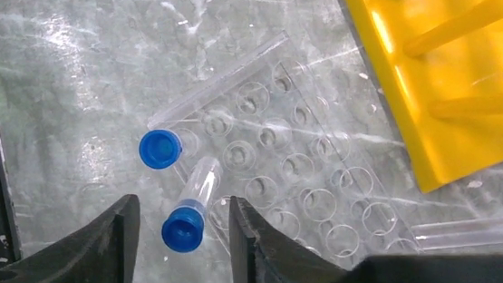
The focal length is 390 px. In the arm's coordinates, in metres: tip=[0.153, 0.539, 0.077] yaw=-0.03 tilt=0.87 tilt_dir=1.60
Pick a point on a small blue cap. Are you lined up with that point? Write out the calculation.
Small blue cap: at (161, 144)
Going straight down, the gripper lands at: (184, 206)
Gap right in the picture ~ -0.005 m
Gap up in the picture ~ 0.022 m
Picture right, in the arm's axes = (cos(yaw), sin(yaw)) = (cos(-0.03), sin(-0.03)) = (1.000, -0.030)
Picture up, in the arm's axes = (-sin(yaw), cos(yaw)) = (0.030, 1.000)
Move = gap right * picture right + gap up * picture up = -0.005 * (1.000, -0.030) + 0.022 * (0.030, 1.000) = (-0.004, 0.022) m
Target = tip + move = (0.153, 0.539) + (-0.004, 0.022) = (0.149, 0.561) m
Length of the move = sqrt((-0.004)**2 + 0.022**2) = 0.022 m
Lined up (within 0.02 m)? 0.022 >= 0.02, so no
